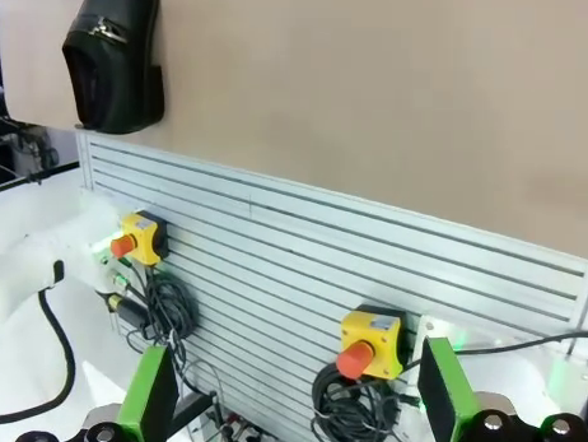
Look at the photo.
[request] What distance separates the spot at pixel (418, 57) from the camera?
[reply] About 34.1 cm
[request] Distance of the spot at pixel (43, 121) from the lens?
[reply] About 75.6 cm
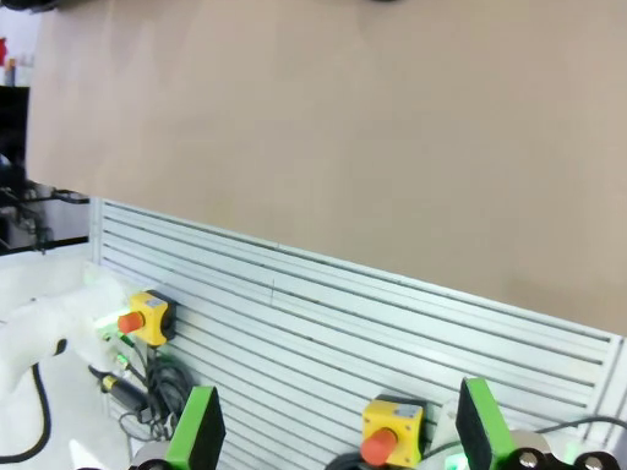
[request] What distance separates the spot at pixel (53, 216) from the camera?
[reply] About 268.4 cm
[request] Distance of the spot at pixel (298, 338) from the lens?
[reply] About 65.9 cm
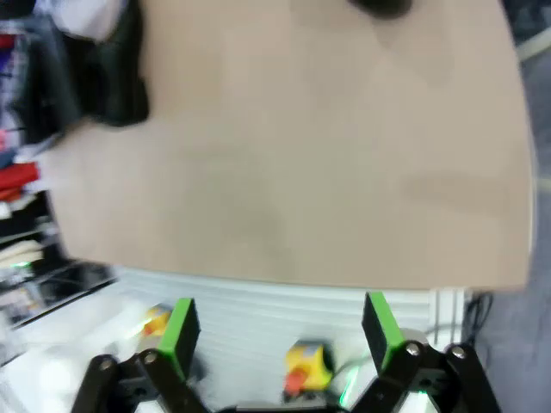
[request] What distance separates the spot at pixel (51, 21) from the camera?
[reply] About 42.9 cm
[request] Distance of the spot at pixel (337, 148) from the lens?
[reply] About 33.5 cm
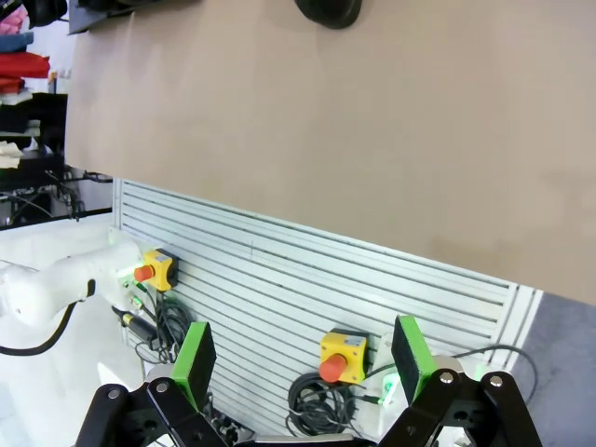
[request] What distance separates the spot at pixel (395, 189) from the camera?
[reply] About 38.1 cm
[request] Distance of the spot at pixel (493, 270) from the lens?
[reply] About 34.0 cm
